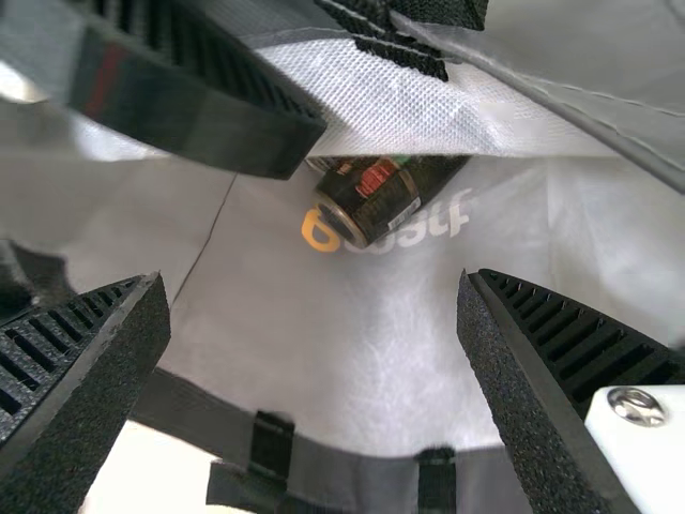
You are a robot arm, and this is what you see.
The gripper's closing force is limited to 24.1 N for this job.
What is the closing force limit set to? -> 24.1 N
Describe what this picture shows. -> A gripper with ridged black fingers is over a grey bag, where a dark can lies partly hidden under a pale fabric edge.
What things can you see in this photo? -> A dark can, a grey bag with printed lettering and black straps, and the ridged black fingers of a gripper.
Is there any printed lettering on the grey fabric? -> Yes, there is.
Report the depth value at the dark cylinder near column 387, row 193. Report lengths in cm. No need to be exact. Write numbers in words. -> Thirty centimetres
